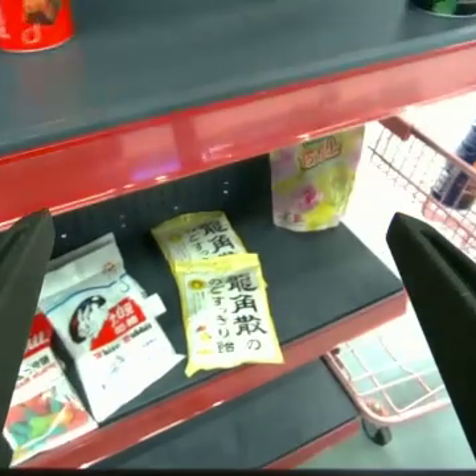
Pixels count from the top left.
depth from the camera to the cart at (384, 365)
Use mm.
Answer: 1110
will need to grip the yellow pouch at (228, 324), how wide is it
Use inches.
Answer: 5
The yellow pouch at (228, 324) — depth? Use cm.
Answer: 61
